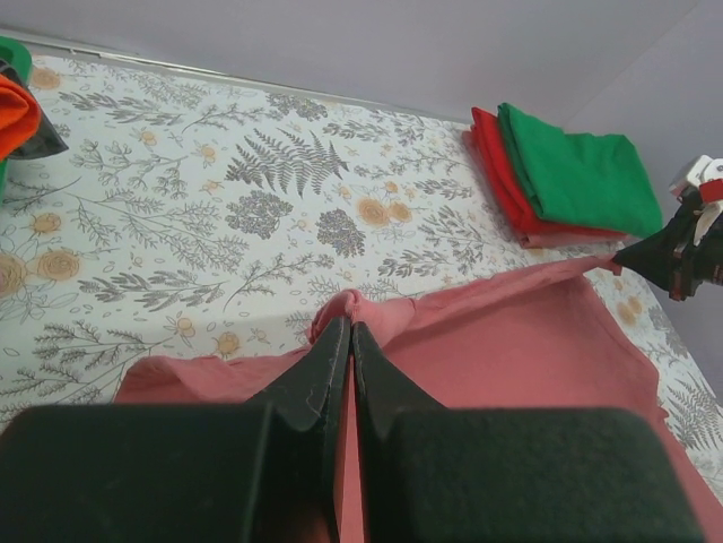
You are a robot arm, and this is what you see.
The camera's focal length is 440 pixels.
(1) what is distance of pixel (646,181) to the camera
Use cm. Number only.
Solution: 68.2
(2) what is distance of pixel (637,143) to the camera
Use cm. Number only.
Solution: 76.7
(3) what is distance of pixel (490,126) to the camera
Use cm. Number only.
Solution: 65.0
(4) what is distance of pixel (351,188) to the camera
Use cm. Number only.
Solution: 52.5
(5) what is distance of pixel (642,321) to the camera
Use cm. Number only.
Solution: 66.6
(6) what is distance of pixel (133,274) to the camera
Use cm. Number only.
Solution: 36.1
